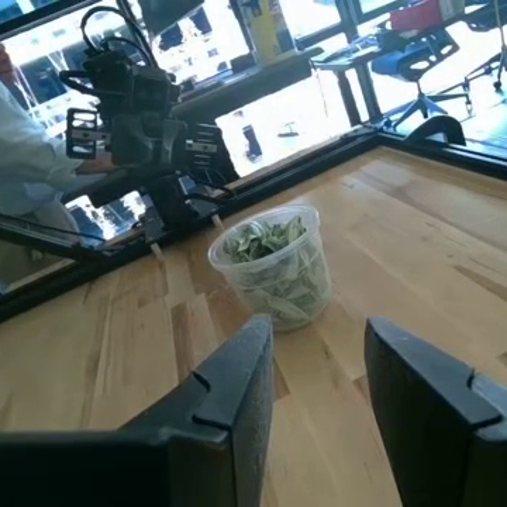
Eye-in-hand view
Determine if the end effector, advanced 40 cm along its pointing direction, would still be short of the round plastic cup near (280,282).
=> No.
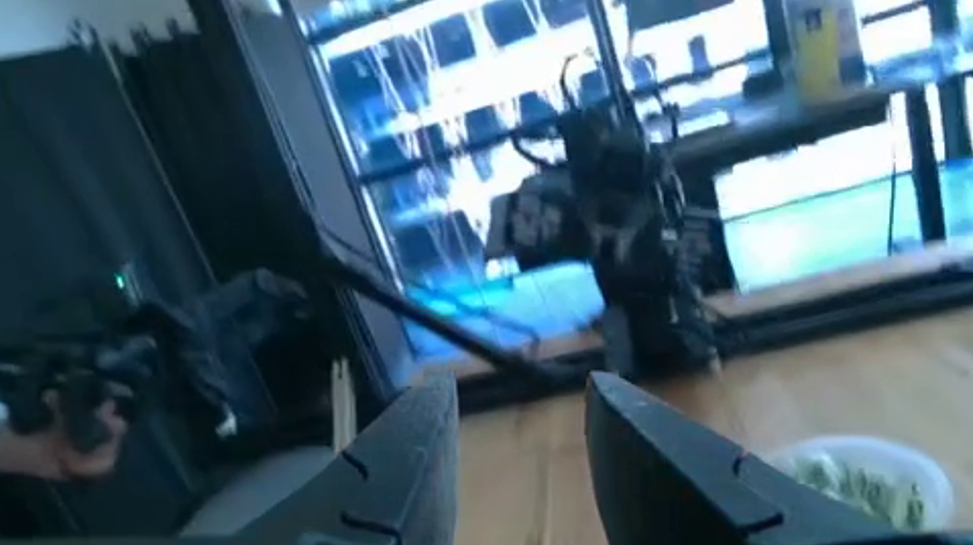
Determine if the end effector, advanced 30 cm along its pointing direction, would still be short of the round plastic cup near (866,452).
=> No.
